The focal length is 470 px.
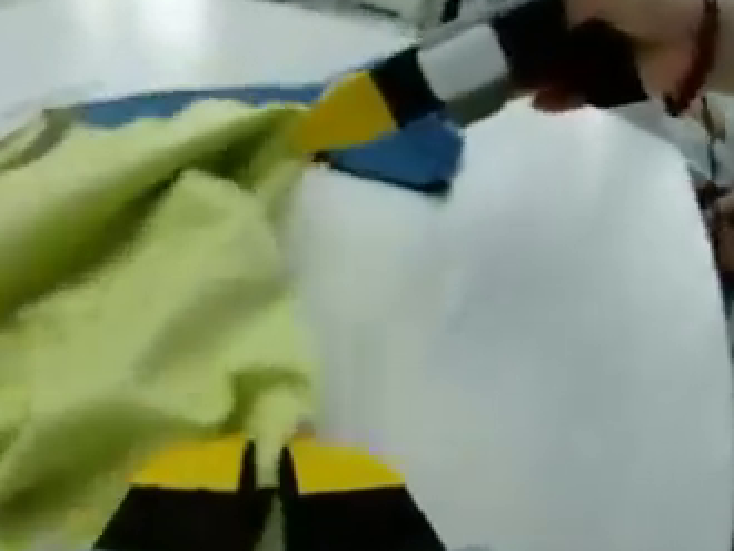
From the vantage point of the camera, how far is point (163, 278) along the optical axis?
154 millimetres

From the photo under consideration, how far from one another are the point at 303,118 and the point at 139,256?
0.319 feet

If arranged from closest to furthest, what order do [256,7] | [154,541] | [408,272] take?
[154,541], [408,272], [256,7]

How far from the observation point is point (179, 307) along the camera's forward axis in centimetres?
13.9

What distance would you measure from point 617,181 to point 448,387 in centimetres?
31.9

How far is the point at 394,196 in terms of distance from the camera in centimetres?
29.2

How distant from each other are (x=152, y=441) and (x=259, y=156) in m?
0.143

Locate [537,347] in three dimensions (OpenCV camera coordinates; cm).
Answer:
(8.4, 3.5, 21.8)

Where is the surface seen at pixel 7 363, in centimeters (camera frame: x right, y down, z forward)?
(-12.4, 3.5, 13.0)

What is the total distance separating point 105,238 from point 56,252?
0.071ft

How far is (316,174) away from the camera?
0.960ft

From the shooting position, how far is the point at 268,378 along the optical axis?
14.1cm

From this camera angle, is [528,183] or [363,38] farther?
[363,38]

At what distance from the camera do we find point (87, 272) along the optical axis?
0.545ft

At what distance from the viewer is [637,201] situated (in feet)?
1.231

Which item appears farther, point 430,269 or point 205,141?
point 430,269

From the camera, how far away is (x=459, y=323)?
22.0 centimetres
